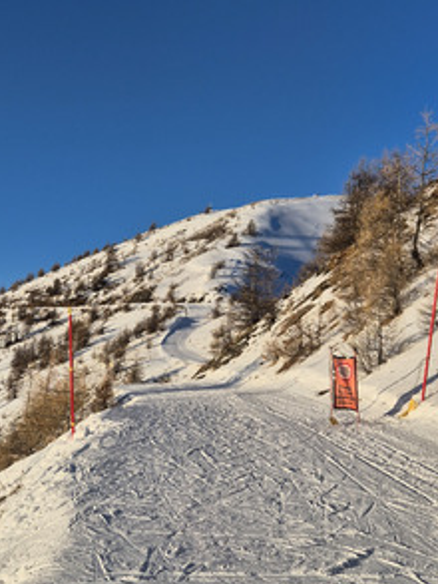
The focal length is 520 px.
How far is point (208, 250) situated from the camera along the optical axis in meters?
53.3

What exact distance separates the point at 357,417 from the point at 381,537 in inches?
239

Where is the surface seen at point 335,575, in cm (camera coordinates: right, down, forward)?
(97, 244, 449)

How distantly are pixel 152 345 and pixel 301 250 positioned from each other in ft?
98.7

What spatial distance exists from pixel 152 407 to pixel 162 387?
5.24 m

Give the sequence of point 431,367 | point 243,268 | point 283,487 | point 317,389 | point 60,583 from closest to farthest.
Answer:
1. point 60,583
2. point 283,487
3. point 431,367
4. point 317,389
5. point 243,268

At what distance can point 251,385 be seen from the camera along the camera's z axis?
1848cm

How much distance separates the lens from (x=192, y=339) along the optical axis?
111 feet

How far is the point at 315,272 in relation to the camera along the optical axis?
1242 inches

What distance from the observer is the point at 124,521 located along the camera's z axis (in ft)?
18.4

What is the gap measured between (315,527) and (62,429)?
9183 mm

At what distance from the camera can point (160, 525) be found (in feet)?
18.1

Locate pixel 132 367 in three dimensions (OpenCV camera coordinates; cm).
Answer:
(-467, 410, 2686)

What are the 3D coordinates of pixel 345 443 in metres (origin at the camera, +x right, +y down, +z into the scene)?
(2.13, 2.70, 9.40)

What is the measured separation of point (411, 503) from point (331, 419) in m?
4.80

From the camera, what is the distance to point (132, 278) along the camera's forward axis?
50605 millimetres

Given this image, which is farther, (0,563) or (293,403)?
(293,403)

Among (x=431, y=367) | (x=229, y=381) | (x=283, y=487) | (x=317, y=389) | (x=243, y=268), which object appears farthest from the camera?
(x=243, y=268)

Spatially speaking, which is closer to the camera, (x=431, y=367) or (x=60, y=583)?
(x=60, y=583)

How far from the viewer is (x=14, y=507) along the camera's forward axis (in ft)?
22.3

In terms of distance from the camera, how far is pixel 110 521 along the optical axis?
5.60 metres

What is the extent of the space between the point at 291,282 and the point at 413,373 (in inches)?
1335

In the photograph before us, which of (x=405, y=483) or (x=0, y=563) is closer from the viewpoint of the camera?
(x=0, y=563)
